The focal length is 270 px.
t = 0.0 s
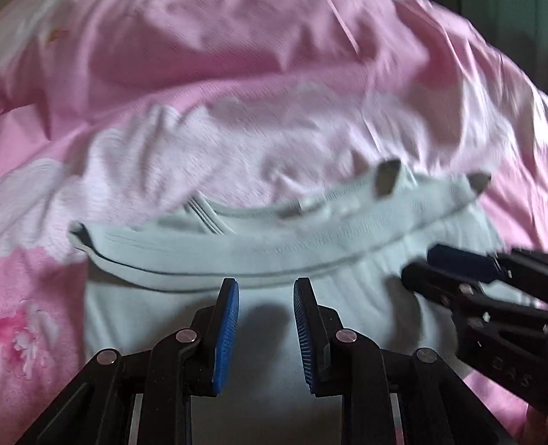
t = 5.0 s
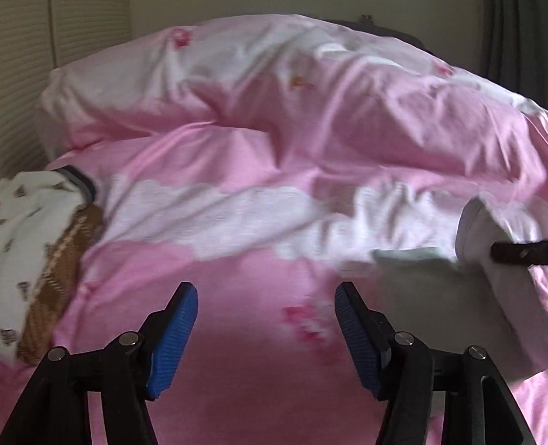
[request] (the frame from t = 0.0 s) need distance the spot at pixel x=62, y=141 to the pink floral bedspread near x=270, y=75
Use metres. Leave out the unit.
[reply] 0.256
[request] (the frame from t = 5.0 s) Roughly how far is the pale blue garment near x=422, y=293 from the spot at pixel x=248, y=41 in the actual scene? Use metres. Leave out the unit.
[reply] 0.503
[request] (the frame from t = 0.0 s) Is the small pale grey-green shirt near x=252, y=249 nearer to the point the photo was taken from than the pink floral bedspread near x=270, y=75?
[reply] yep
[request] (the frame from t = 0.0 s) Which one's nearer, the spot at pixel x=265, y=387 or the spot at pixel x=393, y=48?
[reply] spot at pixel x=265, y=387
